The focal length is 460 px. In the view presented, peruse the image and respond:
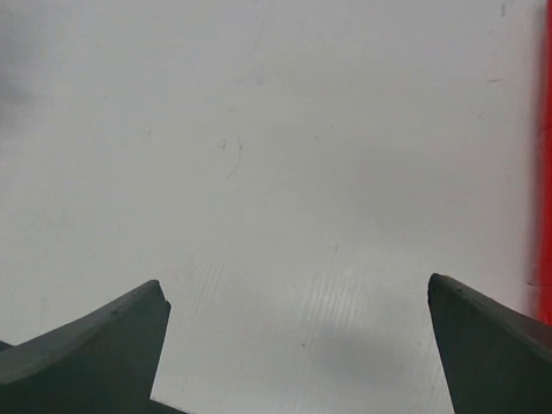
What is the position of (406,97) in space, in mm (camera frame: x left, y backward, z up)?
(-114, -395, 95)

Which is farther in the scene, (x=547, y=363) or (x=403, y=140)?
(x=403, y=140)

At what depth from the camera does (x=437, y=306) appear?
0.461ft

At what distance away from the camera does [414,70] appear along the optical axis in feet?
1.308

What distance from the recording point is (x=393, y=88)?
0.399 metres

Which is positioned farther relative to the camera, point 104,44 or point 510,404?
point 104,44

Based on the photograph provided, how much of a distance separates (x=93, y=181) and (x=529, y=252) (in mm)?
390

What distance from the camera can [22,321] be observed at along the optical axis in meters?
0.428

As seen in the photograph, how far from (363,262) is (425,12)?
0.232 meters

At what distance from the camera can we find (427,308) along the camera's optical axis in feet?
1.149

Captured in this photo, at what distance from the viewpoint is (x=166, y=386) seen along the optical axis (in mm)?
384

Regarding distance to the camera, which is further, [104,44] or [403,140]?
[104,44]

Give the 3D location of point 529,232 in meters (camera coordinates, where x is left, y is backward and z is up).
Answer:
(-0.200, -0.346, -0.020)

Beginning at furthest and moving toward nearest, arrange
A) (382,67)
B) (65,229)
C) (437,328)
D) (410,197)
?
(65,229)
(382,67)
(410,197)
(437,328)

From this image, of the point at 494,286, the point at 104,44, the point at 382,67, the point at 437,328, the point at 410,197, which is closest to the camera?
the point at 437,328

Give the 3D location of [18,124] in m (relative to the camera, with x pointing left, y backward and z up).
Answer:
(0.261, -0.479, 0.083)

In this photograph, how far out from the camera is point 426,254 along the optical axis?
36.0cm

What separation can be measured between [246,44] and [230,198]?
15.1 cm

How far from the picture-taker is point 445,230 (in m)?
0.361

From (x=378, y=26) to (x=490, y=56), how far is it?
0.334 feet

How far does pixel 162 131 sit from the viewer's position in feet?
1.446

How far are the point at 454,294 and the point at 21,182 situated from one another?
45.5cm

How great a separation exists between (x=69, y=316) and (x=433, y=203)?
0.337m
